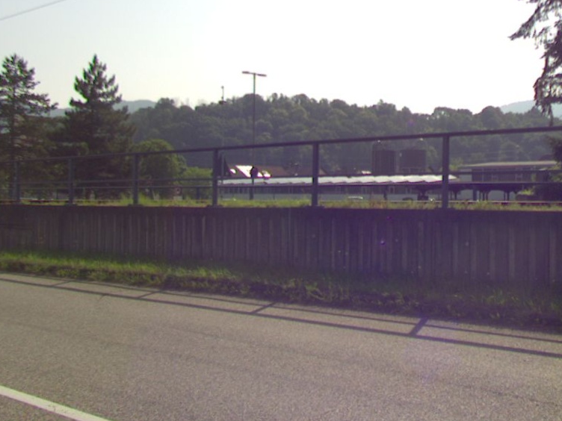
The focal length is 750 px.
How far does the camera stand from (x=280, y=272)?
36.5 ft

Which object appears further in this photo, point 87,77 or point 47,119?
point 47,119

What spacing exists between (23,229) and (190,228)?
604cm

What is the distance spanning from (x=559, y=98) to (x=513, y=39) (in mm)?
5173

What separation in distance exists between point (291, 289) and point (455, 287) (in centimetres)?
226

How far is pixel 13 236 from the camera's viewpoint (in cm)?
1773

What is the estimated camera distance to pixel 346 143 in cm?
1081

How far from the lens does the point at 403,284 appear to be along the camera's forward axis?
366 inches

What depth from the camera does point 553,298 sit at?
7829 mm

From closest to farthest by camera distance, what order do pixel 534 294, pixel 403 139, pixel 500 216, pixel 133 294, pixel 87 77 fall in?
pixel 534 294 → pixel 500 216 → pixel 403 139 → pixel 133 294 → pixel 87 77

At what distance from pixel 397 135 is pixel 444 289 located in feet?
7.56

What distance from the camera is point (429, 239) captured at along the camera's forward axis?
9.52 meters

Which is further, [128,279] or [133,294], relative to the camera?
[128,279]

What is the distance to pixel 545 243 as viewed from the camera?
8.36 m

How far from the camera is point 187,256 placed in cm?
1310

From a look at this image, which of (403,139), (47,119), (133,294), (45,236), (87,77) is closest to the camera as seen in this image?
(403,139)

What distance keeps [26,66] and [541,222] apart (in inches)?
2302

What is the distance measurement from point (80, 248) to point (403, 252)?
8045 mm

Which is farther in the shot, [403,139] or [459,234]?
[403,139]

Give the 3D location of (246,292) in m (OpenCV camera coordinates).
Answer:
(-0.42, 1.07, 10.35)

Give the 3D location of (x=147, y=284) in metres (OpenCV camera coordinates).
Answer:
(-2.00, 1.09, 11.93)

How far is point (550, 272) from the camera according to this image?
8.32 m

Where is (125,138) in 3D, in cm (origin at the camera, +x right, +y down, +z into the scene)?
(-962, -450, 4906)
